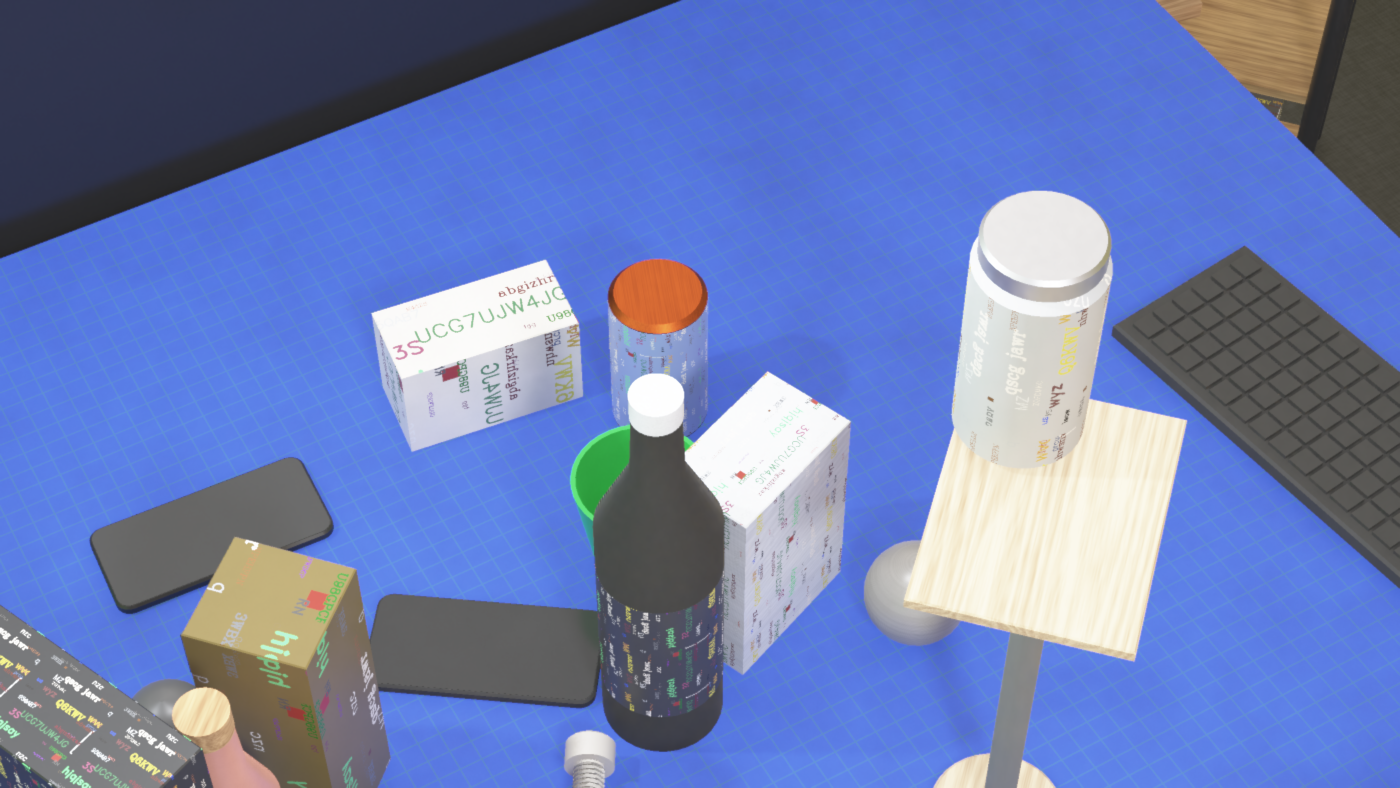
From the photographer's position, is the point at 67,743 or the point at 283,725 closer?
the point at 67,743

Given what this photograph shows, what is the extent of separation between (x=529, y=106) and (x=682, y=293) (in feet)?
1.144

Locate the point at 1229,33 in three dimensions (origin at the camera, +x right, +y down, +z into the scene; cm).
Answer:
(56.0, -38.1, 265.9)

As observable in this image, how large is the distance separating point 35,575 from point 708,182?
57.0 centimetres

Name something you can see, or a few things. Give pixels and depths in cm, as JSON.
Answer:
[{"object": "phone", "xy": [204, 531], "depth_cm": 166.2}, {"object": "jar", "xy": [1031, 328], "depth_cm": 121.8}]

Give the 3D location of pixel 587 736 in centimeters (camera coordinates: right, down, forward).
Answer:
(-6.9, 20.9, 153.4)

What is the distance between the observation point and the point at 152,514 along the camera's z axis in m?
1.671

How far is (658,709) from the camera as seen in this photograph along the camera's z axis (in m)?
1.525

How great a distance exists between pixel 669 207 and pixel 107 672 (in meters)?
0.542

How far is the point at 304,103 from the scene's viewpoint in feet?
6.244

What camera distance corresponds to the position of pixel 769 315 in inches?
70.65

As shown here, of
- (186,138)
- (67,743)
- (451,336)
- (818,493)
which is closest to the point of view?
(67,743)

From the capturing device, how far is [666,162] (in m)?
1.893

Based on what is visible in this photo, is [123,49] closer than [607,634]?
No

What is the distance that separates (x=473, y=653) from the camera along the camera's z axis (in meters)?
1.600

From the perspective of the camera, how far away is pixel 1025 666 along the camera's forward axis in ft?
4.560

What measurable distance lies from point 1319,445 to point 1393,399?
7.0 centimetres

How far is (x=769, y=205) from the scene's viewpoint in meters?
1.864
